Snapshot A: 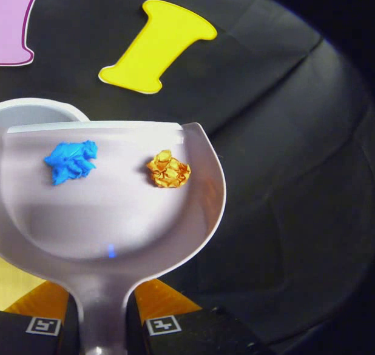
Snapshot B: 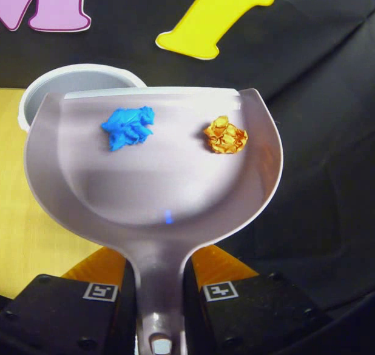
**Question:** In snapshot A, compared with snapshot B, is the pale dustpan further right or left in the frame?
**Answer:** left

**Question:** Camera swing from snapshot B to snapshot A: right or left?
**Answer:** right

